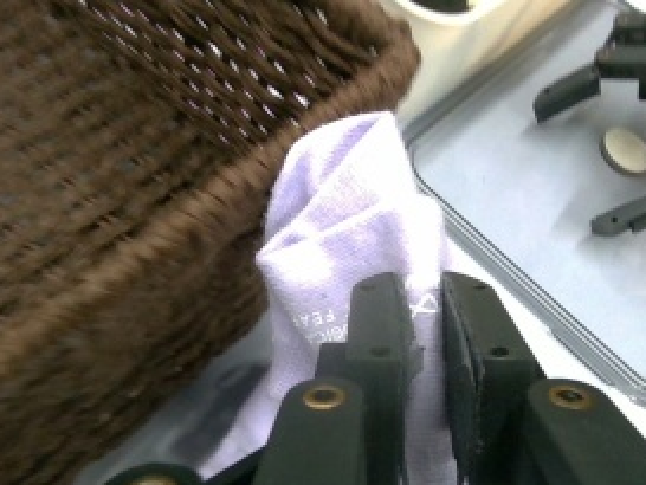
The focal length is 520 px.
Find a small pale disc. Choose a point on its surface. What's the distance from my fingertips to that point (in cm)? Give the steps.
Where the fingertips would meet: at (414, 317), depth: about 11.4 cm
Small pale disc: at (625, 150), depth: about 32.8 cm
Ahead = object depth - fingertip depth = 32.8 - 11.4 = 21.4 cm
Right of the fingertips: about 15.4 cm
Down from the fingertips: about -9.3 cm
Straight-line distance = sqrt(ahead^2 + right^2 + down^2) = sqrt(21.4^2 + 15.4^2 + (-9.3)^2) = 28.0 cm
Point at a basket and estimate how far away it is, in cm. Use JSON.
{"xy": [46, 178], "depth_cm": 21.4}
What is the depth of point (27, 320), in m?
0.088
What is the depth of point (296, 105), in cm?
17.9
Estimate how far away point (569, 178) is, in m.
0.309
